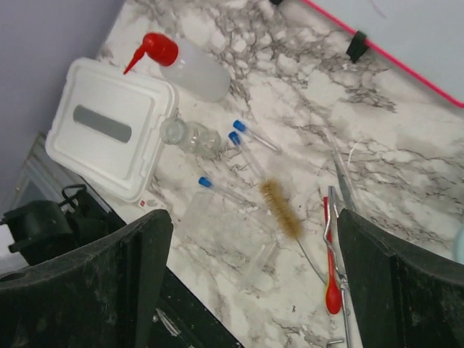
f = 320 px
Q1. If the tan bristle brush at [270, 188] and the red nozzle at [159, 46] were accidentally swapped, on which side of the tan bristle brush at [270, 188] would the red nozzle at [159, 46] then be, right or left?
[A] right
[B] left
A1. [A] right

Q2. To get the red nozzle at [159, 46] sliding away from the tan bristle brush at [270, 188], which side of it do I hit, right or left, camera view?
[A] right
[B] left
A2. [A] right

